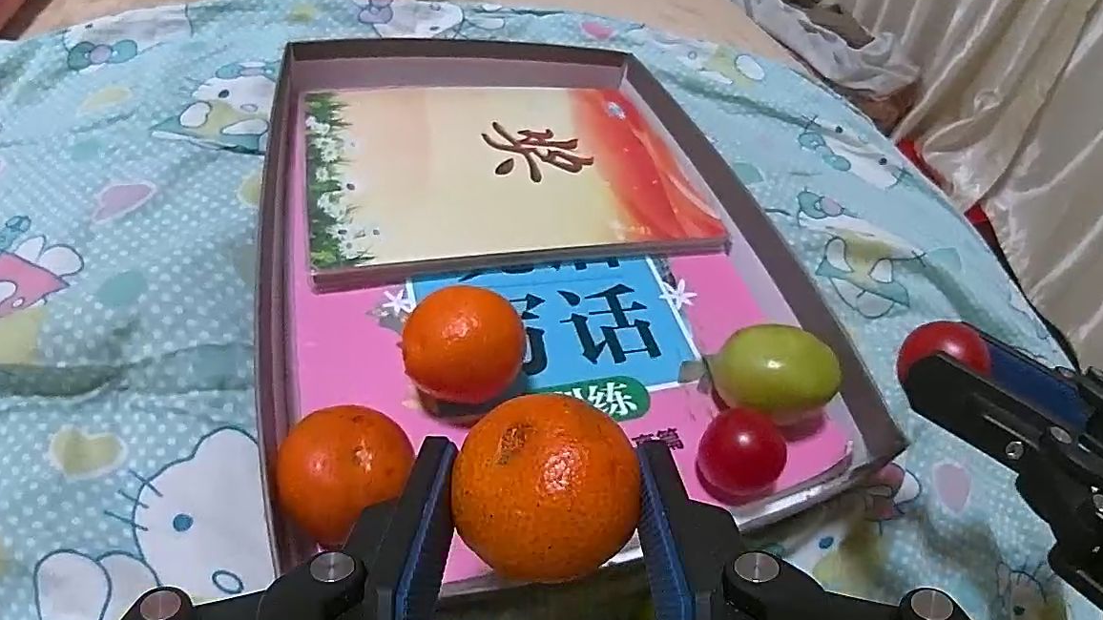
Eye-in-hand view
Before I do anything, I need to know how wide the orange at pixel 544,475 is. Tell me briefly. Maybe 4 cm.
Please tell me the depth of the red tomato at pixel 740,458 as seen from the camera. Tell me briefly. Roughly 19 cm from the viewpoint.
